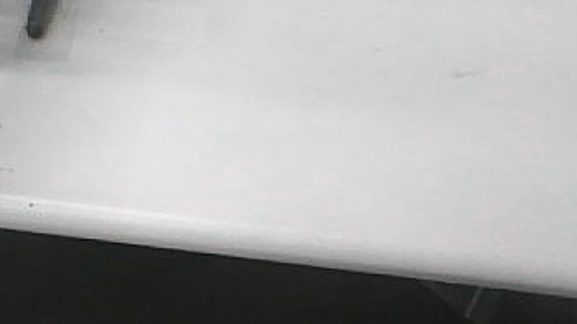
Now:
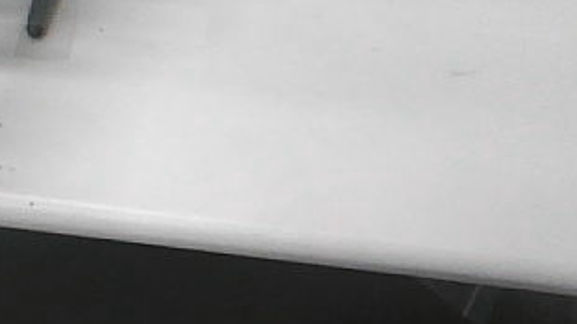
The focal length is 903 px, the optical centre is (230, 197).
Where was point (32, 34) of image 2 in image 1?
[31, 34]
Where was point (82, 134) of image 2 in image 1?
[82, 135]
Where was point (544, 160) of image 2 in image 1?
[547, 161]
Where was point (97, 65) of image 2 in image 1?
[96, 66]
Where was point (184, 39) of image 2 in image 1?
[184, 40]
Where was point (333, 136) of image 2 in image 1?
[334, 137]
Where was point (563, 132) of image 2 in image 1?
[565, 133]
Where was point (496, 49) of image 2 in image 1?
[498, 49]
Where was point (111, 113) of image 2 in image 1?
[111, 114]
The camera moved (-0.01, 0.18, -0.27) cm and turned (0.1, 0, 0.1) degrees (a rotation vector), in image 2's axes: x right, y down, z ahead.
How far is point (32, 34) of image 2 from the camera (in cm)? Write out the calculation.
Same point in image 1: (31, 34)
Lens distortion: small
Without the rotation = (31, 34) rotated by (-0.1, 0, -0.1) degrees = (31, 36)
Parallax in y = 36 − 34 = 2 px, too small to triangulate
Depth ≈ 50.9 cm
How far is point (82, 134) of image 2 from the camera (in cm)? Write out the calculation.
Same point in image 1: (82, 135)
Lens distortion: small
Without the rotation = (82, 135) rotated by (-0.1, 0, -0.1) degrees = (82, 137)
Parallax in y = 137 − 134 = 3 px, too small to triangulate
Depth ≈ 47.4 cm
